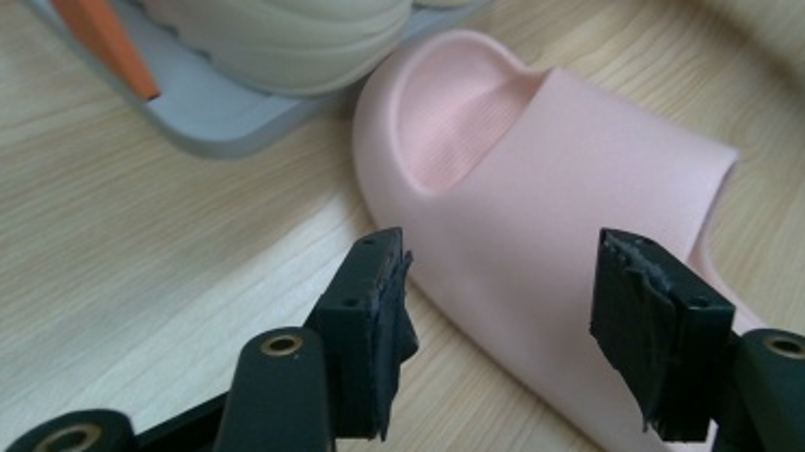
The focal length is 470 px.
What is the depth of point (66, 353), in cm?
14.1
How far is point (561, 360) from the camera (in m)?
0.164
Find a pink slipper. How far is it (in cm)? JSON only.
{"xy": [513, 161], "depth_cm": 16.1}
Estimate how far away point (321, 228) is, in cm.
18.5
